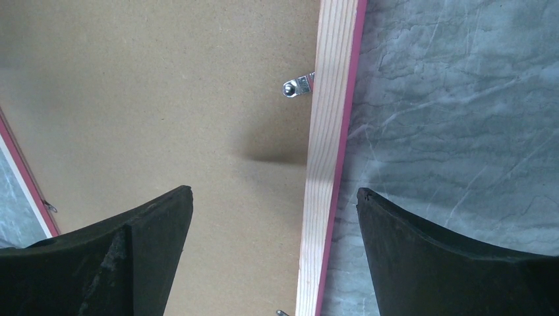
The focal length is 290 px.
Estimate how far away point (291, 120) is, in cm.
15.2
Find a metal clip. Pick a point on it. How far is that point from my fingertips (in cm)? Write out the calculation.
Where the fingertips would meet: pixel (273, 192), depth ≈ 14.9 cm
Metal clip: pixel (297, 87), depth ≈ 14.2 cm
Forward = object depth − fingertip depth = 14.2 − 14.9 = -0.7 cm
Right of the fingertips ≈ 1.2 cm
Down from the fingertips ≈ -5.3 cm
Straight-line distance = √(forward² + right² + down²) = √((-0.7)² + 1.2² + (-5.3)²) = 5.5 cm
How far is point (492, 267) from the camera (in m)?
0.05
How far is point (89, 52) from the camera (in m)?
0.19
